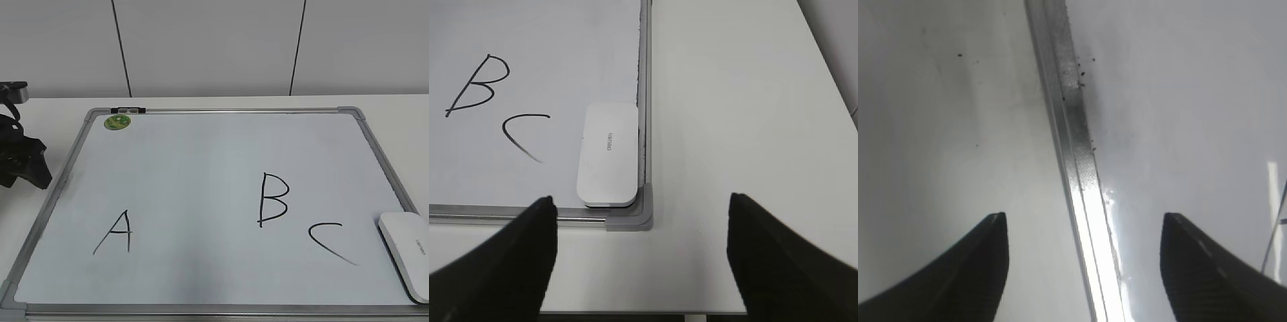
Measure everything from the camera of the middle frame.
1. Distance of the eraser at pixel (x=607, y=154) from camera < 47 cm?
Yes.
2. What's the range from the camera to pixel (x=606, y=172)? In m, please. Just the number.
0.338
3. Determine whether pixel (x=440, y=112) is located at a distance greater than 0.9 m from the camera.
No.
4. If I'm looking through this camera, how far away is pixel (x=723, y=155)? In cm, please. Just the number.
38.2
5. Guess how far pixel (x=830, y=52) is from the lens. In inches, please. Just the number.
20.4
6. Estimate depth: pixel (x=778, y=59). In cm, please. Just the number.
48.4
